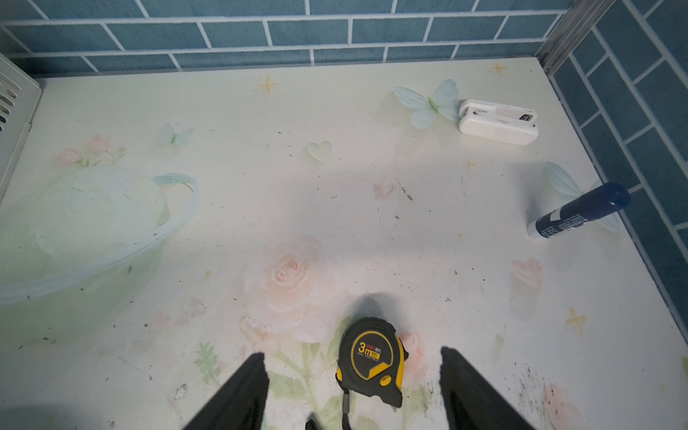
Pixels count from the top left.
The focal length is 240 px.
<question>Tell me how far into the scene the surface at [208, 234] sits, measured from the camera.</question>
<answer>11.3 in.</answer>
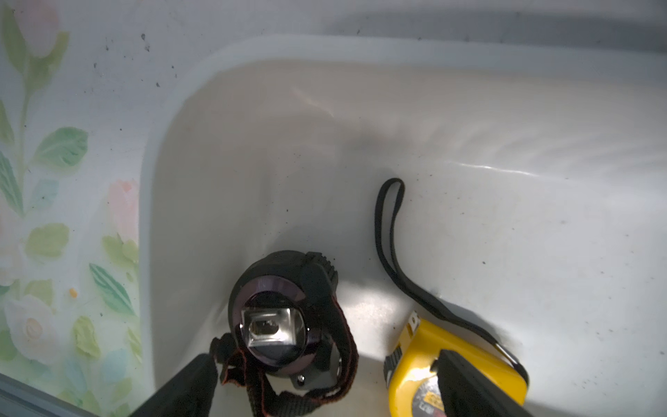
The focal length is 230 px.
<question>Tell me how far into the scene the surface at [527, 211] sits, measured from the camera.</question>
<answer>4.5 in.</answer>
